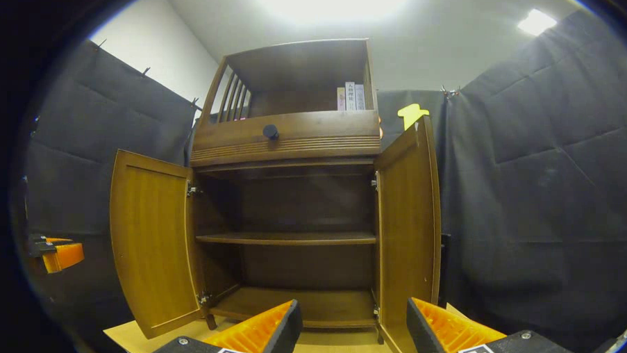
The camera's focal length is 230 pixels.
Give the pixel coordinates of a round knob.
(x=271, y=130)
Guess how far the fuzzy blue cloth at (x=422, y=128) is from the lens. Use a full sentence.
There isn't a fuzzy blue cloth in this view.
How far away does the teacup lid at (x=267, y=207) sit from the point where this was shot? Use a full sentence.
I can't see the teacup lid here.
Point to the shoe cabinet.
(x=285, y=224)
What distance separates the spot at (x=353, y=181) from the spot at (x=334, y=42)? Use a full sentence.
A straight line from the spot at (x=353, y=181) to the spot at (x=334, y=42) would be 66.0 centimetres long.
